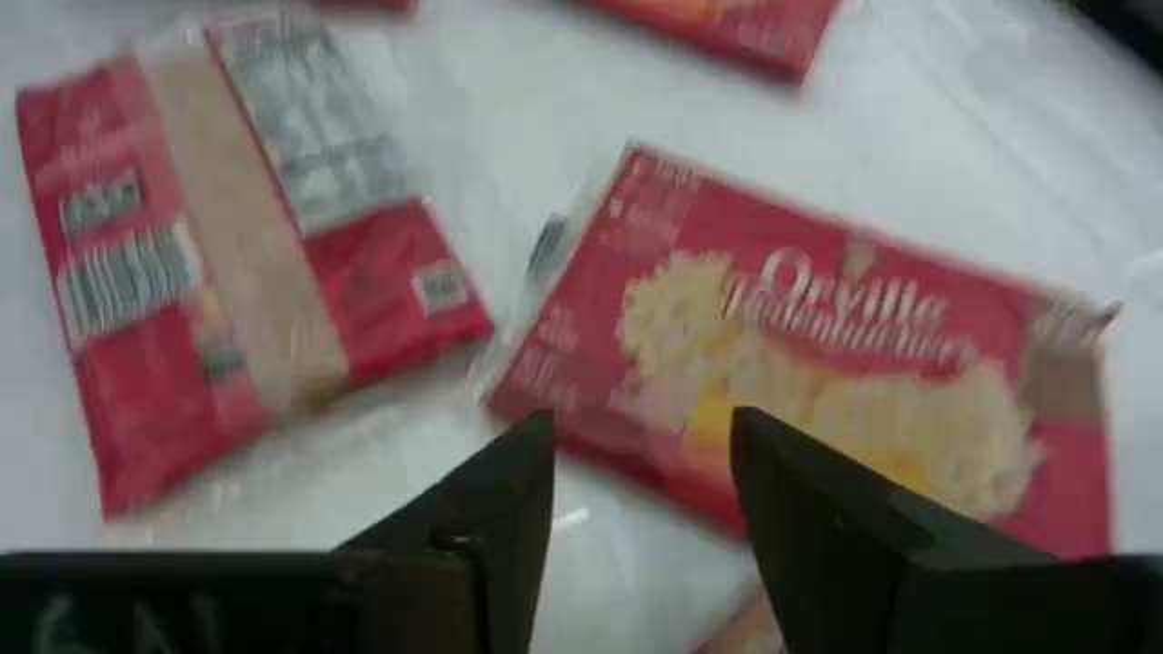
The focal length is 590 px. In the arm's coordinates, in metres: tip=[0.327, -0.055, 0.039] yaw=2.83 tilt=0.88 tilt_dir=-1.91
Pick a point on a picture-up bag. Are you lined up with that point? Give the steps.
Picture-up bag: at (820, 364)
Going straight down, the gripper lands at: (625, 475)
Gap right in the image ≈ 0.050 m
Gap up in the image ≈ 0.028 m
Image right, in the arm's axes = (cos(yaw), sin(yaw)) = (cos(2.83), sin(2.83)) = (-0.952, 0.307)
Image up, in the arm's axes = (-sin(yaw), cos(yaw)) = (-0.307, -0.952)
Move = gap right × image right + gap up × image up = 0.050 × (-0.952, 0.307) + 0.028 × (-0.307, -0.952) = (-0.056, -0.011) m
New position = tip + move = (0.327, -0.055) + (-0.056, -0.011) = (0.271, -0.066) m
Length of the move = √((-0.056)² + (-0.011)²) = 0.057 m
Lined up (within 0.02 m)? 0.057 ≥ 0.02, so no
